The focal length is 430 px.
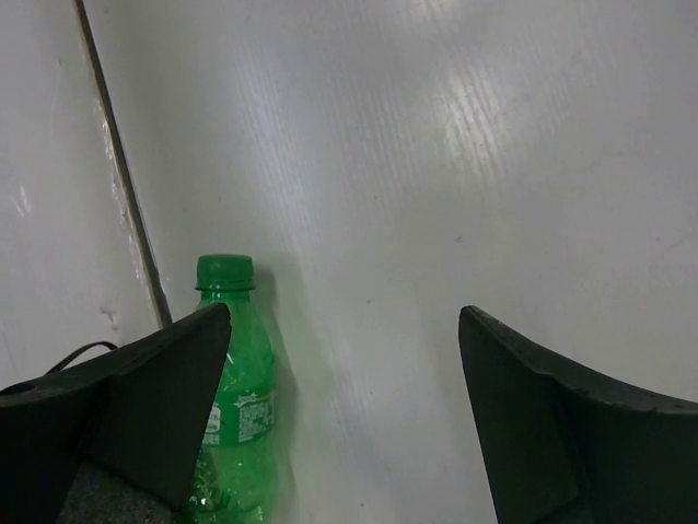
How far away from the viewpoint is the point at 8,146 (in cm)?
31.7

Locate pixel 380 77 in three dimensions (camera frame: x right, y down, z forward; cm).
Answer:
(1.7, -10.3, 23.7)

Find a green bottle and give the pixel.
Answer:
[231,405]

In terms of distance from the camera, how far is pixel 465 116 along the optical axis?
0.739 feet

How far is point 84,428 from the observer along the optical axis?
7.4 centimetres

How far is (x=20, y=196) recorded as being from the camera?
31.7 centimetres

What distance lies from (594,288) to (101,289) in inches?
12.15

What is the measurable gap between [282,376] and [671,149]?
0.242 m

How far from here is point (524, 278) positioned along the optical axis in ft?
0.730

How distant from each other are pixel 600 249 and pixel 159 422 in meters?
0.208

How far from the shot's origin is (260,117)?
25.9cm

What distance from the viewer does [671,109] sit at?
19.8cm

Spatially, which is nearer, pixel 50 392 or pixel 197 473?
pixel 50 392

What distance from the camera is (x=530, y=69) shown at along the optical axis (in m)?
0.214

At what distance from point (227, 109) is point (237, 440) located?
7.54 inches

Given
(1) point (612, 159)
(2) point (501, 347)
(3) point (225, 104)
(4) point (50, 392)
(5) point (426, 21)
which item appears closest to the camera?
(4) point (50, 392)

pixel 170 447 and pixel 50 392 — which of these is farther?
pixel 170 447

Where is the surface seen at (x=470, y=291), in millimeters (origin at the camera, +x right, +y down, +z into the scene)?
(66, 16, 231)
